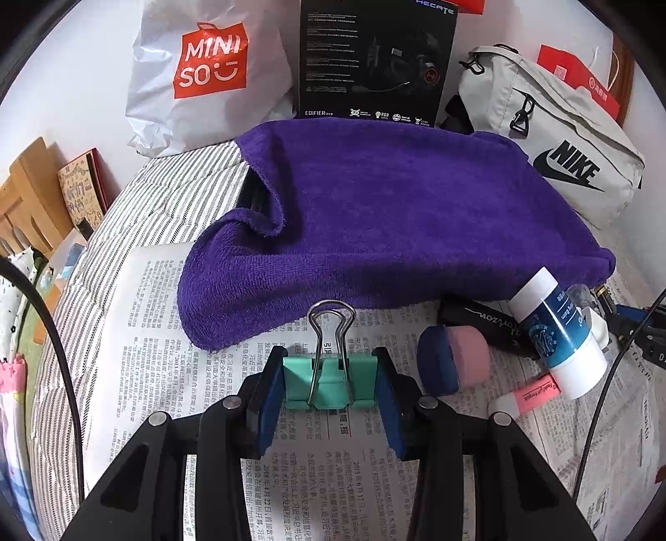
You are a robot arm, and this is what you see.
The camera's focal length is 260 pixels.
(1) The pink highlighter at pixel (526, 395) or the spot at pixel (208, 111), which one's closer? Tell me briefly.
Solution: The pink highlighter at pixel (526, 395).
(2) What is the true 3D distance from the spot at pixel (208, 111) to the green binder clip at pixel (328, 381)? Tell me briefly.
Solution: They're about 310 millimetres apart.
(3) How far from the spot at pixel (257, 333) is the spot at pixel (448, 265)? Tell me briefly.
Solution: ~107 millimetres
(4) How far does the camera sit from the green binder clip at pixel (328, 381)? Tell me briefly.
Solution: 105 millimetres or so.
(5) please estimate depth for the spot at pixel (321, 287)
Tell me briefly.
Solution: The camera is 121 millimetres from the spot at pixel (321, 287).
(6) Next, the distance between the pink highlighter at pixel (526, 395) and the spot at pixel (356, 446). Tell me briefly.
Solution: That's roughly 98 millimetres.
